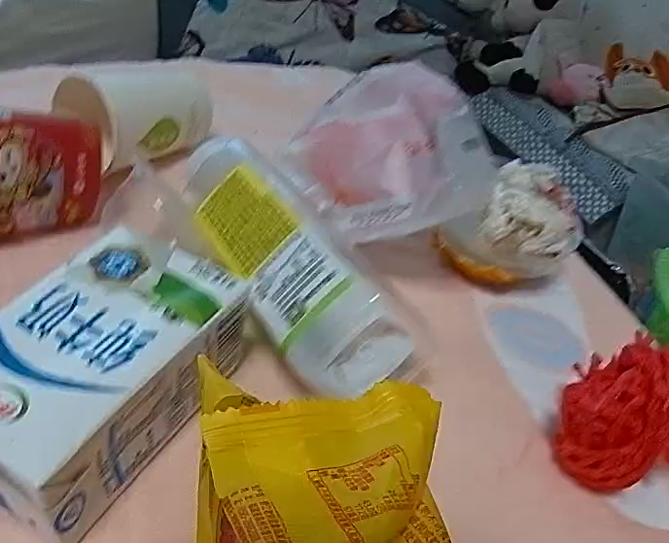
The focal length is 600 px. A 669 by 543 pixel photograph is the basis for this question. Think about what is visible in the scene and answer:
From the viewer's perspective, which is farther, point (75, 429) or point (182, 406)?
point (182, 406)

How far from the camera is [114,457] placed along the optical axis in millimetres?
165

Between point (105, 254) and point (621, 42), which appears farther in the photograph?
point (621, 42)

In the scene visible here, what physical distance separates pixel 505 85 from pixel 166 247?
1261 mm

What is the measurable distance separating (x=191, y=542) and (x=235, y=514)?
0.087 metres

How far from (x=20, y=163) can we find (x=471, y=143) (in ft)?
0.682

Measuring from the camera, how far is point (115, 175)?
35.1 cm

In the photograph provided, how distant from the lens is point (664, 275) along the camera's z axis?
0.379 m

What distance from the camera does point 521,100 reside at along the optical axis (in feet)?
4.174

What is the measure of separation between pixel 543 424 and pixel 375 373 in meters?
0.089

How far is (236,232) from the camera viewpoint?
247 mm

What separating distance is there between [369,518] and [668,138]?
3.788ft

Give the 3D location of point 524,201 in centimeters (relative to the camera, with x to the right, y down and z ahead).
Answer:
(9.8, -4.0, 30.1)

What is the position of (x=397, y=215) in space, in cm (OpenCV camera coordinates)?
(3.0, -2.8, 28.9)

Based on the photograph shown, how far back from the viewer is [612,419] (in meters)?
0.219

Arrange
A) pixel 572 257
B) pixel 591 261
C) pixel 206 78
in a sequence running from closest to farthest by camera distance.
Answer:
pixel 572 257, pixel 206 78, pixel 591 261

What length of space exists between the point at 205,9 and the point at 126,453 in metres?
1.150

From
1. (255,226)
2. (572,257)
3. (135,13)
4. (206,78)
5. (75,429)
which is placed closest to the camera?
(75,429)

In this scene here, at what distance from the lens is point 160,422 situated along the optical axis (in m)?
0.186

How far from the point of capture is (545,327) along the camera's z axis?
318 mm

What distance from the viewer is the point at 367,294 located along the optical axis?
0.667ft

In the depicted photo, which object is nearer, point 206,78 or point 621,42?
point 206,78

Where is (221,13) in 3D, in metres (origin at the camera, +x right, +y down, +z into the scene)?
(-0.216, -0.535, 1.120)
